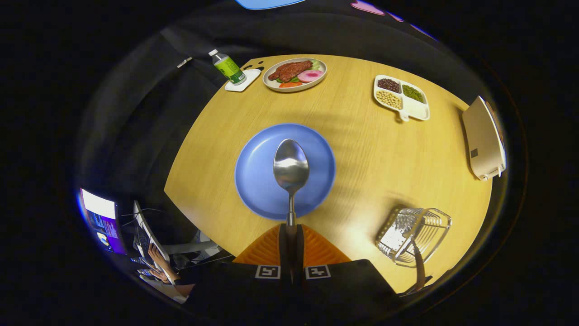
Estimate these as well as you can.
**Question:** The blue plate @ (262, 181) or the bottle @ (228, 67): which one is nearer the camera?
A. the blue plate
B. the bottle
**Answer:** A. the blue plate

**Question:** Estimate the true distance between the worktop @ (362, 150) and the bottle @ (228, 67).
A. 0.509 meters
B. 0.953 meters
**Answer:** A. 0.509 meters

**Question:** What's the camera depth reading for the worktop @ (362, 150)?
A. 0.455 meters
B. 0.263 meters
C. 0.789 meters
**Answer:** B. 0.263 meters

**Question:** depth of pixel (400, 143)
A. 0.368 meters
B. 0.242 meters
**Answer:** B. 0.242 meters

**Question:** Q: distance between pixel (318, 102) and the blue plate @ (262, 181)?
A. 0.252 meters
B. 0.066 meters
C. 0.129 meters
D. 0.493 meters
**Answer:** A. 0.252 meters

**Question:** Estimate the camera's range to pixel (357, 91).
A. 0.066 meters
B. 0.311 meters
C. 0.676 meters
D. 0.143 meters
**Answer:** B. 0.311 meters

